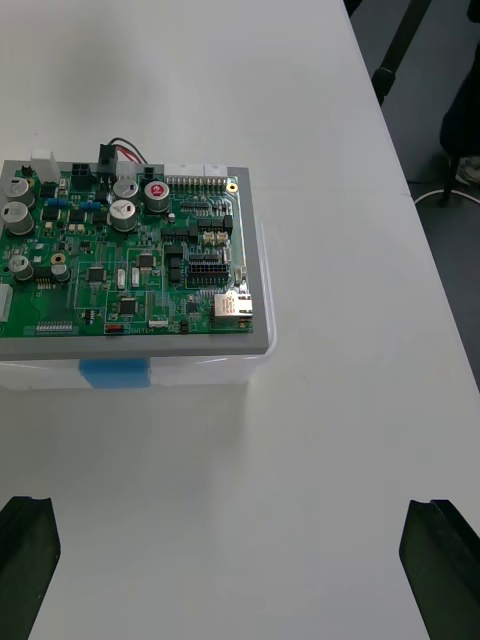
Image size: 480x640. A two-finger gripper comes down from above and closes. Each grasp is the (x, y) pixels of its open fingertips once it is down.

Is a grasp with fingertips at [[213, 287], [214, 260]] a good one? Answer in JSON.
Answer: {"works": true}

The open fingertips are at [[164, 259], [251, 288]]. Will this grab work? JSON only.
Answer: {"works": false, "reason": "blocked"}

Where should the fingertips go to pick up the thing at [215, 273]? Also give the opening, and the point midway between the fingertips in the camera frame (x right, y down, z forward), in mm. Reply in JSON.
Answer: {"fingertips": [[167, 267], [248, 279]], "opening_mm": 57, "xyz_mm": [-19, -33, 275]}

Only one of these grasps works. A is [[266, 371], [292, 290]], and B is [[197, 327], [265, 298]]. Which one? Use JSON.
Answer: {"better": "B", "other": "misses"}

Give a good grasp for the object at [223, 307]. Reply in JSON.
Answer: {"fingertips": [[230, 287], [232, 338]]}

